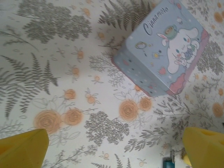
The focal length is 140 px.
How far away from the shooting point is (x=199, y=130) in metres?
0.08

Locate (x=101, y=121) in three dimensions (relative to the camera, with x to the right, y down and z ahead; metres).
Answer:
(-0.022, 0.069, 0.249)

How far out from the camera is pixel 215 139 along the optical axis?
72 millimetres

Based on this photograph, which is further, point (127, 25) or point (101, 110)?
point (127, 25)

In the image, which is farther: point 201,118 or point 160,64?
point 201,118

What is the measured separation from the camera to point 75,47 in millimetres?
260

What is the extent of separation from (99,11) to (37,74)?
0.18 meters

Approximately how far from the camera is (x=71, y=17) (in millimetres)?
270

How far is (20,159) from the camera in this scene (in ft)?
0.22

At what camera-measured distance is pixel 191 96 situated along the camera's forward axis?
0.34m

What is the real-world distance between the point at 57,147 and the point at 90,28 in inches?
9.01

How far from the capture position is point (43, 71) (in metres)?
0.23

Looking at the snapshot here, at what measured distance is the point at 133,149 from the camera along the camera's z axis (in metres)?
0.26

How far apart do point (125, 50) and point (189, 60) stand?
0.418ft

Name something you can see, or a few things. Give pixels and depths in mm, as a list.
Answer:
- pale blue tin (165,48): 235 mm

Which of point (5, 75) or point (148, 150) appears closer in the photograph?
point (5, 75)

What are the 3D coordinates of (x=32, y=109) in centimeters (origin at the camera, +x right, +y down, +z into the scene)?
(-12.8, 4.1, 21.6)

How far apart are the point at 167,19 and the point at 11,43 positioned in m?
0.28
